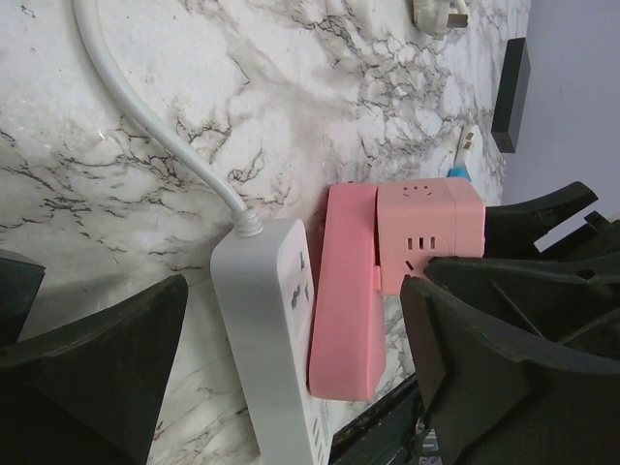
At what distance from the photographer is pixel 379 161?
1.034 feet

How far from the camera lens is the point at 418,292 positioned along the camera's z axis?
0.415 ft

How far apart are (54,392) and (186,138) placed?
12.1 cm

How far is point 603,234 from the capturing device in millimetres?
238

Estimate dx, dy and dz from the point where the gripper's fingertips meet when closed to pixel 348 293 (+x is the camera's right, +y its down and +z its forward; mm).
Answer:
(26, 12, 58)

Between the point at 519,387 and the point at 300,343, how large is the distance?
0.12 m

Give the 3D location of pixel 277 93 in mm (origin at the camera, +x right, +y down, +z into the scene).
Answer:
(-20, -79, 208)

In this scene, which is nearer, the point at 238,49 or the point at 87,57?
the point at 87,57

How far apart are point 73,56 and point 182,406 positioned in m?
0.16

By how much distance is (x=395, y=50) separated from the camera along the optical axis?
1.020ft

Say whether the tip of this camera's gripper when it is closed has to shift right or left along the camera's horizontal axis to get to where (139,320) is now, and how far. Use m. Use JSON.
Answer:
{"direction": "left", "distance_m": 0.042}

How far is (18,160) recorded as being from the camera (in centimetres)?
11.9

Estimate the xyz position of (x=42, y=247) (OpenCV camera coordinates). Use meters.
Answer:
(-0.093, 0.003, 0.128)

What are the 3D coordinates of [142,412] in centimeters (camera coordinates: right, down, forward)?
(-4.9, 5.0, 10.8)

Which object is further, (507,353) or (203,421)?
(203,421)

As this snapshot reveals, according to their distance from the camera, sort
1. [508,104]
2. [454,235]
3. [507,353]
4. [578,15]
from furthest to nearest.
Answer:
[578,15], [508,104], [454,235], [507,353]

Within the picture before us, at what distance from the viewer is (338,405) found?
32.1 centimetres

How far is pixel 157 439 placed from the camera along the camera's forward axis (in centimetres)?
17.7

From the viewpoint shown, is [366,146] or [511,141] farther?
[511,141]

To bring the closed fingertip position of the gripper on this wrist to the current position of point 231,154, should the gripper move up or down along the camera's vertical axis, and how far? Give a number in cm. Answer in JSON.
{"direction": "up", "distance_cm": 6.0}

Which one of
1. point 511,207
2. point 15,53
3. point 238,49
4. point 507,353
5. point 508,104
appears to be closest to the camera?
point 507,353

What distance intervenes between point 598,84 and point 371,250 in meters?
0.73

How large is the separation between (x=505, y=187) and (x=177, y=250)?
0.76 metres

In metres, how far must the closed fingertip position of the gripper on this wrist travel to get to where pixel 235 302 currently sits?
0.03

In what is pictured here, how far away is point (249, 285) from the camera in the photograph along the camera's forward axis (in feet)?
0.52

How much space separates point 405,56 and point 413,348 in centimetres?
27.7

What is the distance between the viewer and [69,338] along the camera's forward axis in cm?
8.5
